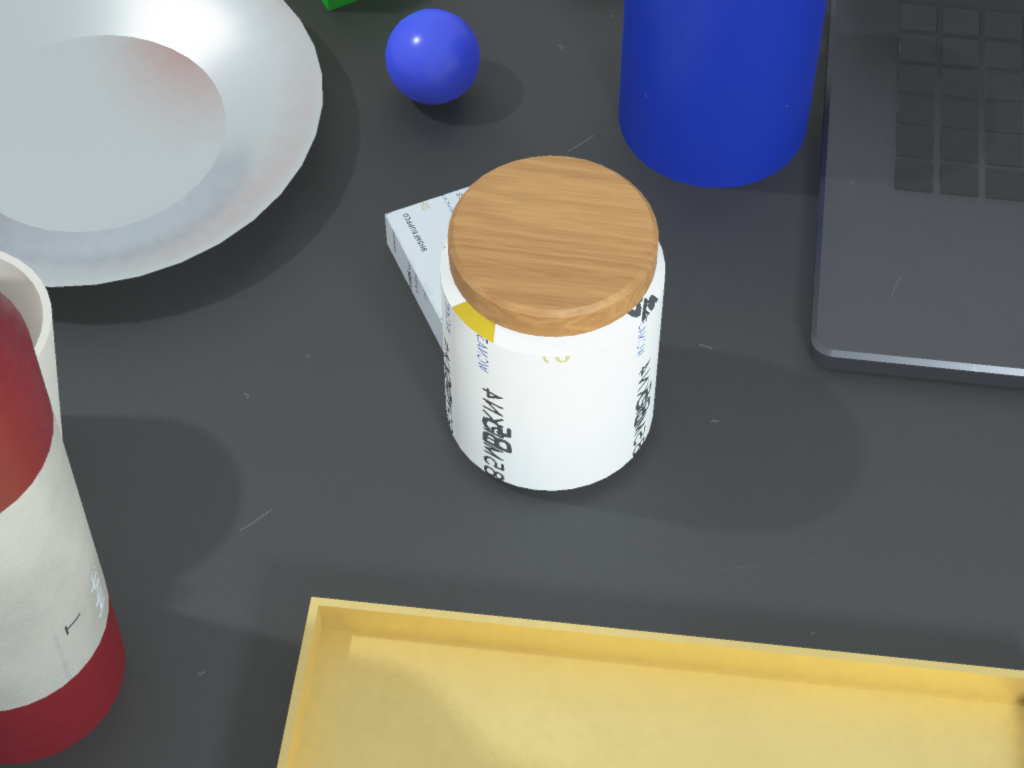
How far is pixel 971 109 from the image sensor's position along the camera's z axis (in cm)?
93.2

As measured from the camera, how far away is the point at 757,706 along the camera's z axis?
2.540ft

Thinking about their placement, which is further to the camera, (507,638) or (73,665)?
(507,638)

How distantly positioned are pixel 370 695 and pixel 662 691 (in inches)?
4.16

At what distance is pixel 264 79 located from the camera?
945mm

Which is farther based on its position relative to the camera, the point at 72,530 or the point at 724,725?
the point at 724,725

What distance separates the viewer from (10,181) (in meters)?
0.921

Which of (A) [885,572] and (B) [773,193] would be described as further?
(B) [773,193]

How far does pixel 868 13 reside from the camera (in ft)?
3.177

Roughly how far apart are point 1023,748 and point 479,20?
41.7cm

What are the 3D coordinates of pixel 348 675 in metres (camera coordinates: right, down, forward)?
(-0.059, 0.106, 0.782)

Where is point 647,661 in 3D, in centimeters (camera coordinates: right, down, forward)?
(4.9, 10.1, 78.5)

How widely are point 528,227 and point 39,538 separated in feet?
0.678

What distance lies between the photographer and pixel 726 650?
0.771 meters

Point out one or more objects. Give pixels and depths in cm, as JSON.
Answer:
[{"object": "jar", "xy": [551, 321], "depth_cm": 74.5}]

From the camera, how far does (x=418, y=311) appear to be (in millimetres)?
884

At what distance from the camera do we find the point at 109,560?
32.07 inches

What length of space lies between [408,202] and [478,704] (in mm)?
243
